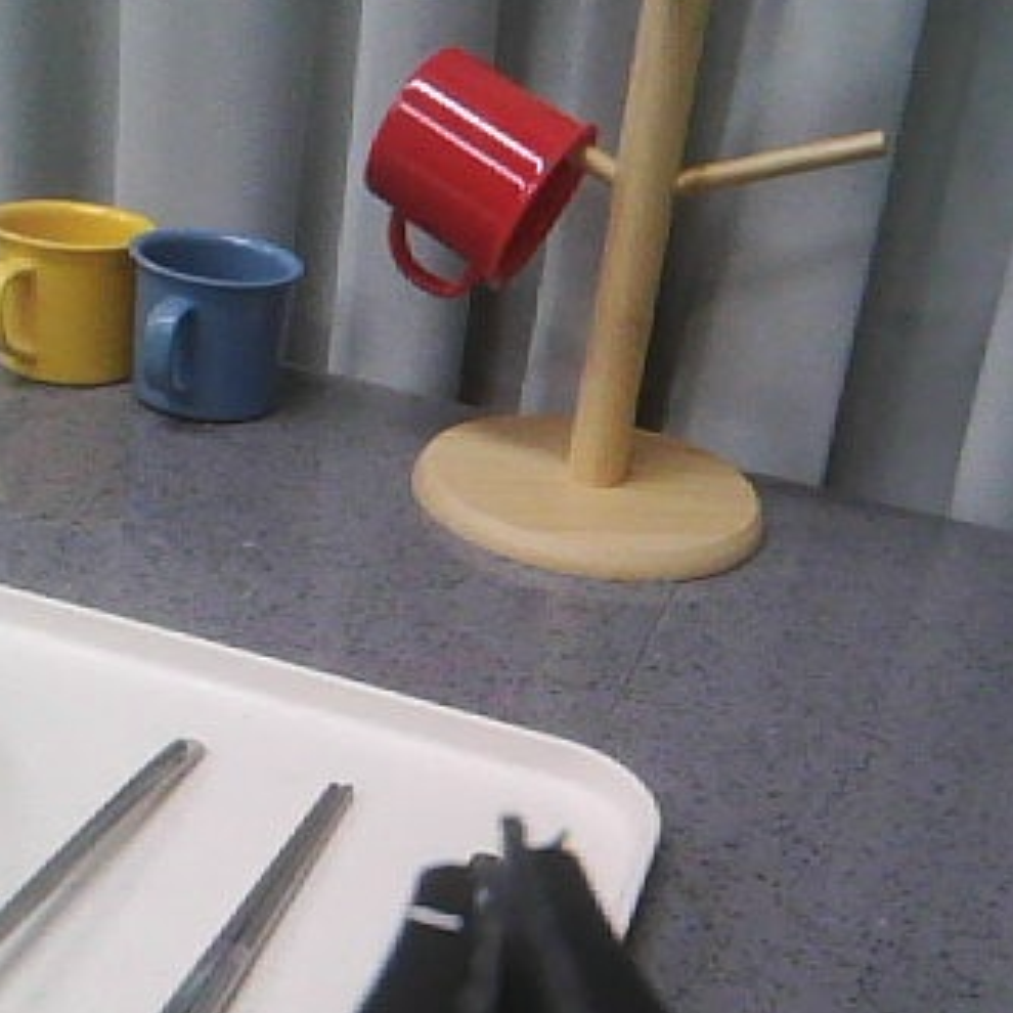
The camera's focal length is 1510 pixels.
Q: Told to pick the object farther right in the photo, which should the robot choose: the blue mug at pixel column 213, row 302 or the yellow mug at pixel column 53, row 290?
A: The blue mug.
Q: A point further along the ray from the yellow mug at pixel column 53, row 290 past the blue mug at pixel column 213, row 302 lies on which side of the blue mug at pixel column 213, row 302, left or right?
A: Right.
